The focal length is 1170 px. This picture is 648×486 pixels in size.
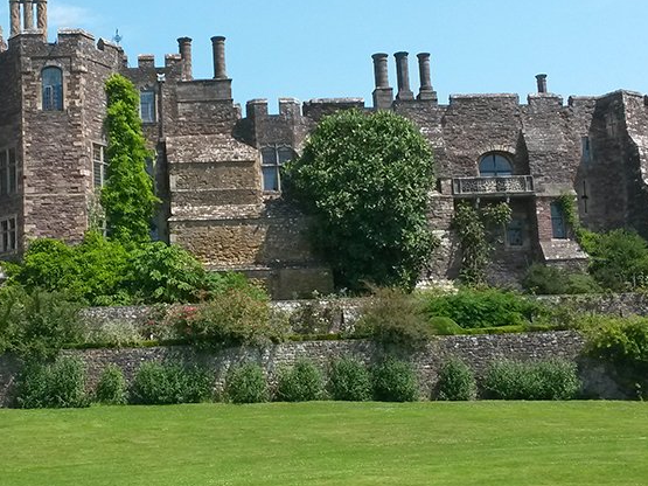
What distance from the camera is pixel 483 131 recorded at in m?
51.7

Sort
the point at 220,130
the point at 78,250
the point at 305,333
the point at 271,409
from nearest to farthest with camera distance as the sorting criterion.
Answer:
the point at 271,409 < the point at 305,333 < the point at 78,250 < the point at 220,130

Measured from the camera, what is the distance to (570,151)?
52.2m

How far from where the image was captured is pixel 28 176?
1651 inches

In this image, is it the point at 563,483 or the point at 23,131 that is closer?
the point at 563,483

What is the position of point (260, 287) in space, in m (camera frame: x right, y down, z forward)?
(-2.24, 1.59, 41.64)

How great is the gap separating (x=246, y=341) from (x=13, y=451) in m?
10.3

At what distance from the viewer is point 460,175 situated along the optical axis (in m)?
51.0

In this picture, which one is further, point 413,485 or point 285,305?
point 285,305

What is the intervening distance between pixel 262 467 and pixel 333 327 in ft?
56.2

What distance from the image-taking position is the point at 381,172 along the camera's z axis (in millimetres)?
44320

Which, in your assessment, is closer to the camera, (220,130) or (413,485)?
(413,485)

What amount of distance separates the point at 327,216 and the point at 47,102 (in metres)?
11.3

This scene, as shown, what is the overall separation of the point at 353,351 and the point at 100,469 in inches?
529

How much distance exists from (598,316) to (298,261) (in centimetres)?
1314

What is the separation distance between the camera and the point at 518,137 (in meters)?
51.8

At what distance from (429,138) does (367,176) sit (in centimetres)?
716

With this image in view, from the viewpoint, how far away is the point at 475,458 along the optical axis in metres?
19.7

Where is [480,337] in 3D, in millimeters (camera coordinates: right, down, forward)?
(4301, 2588, 32875)

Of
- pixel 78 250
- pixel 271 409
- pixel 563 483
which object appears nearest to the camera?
pixel 563 483

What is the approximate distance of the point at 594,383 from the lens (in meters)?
32.8

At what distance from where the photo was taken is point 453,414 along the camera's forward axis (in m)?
27.7

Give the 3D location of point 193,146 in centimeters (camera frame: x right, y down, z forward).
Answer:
(-523, -385, 4659)
